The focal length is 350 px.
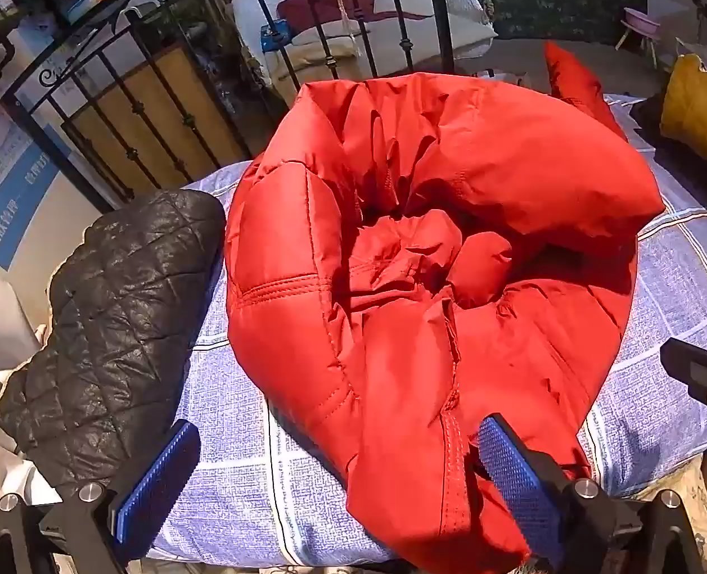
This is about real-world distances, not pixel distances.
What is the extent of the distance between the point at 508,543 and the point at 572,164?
0.292 m

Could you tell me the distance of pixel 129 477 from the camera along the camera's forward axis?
66 mm

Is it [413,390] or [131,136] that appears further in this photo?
[131,136]

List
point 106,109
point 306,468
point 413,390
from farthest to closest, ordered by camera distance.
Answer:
point 106,109 → point 306,468 → point 413,390

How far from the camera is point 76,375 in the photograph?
0.307m

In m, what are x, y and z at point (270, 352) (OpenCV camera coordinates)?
(-0.045, 0.035, 0.182)

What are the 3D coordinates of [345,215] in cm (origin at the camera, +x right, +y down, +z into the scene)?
(-0.6, -5.2, 24.7)

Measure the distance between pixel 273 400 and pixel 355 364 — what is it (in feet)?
0.205

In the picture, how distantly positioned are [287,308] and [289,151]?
104mm

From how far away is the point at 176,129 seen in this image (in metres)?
0.899

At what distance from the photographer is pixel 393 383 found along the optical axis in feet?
0.512

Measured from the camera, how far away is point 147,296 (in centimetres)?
36.5

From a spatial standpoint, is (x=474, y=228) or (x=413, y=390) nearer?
(x=413, y=390)

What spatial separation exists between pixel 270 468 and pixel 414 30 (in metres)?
1.762

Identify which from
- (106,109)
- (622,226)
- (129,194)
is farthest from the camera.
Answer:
(129,194)

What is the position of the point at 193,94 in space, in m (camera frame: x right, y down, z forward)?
(-0.459, -0.581, 0.826)

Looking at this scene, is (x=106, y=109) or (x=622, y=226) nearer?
(x=622, y=226)

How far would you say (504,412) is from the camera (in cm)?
20.9

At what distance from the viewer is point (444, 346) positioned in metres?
0.157

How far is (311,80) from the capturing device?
1260mm

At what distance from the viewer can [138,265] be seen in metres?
0.384

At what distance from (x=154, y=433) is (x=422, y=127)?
446 millimetres

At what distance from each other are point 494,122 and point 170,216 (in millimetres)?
417
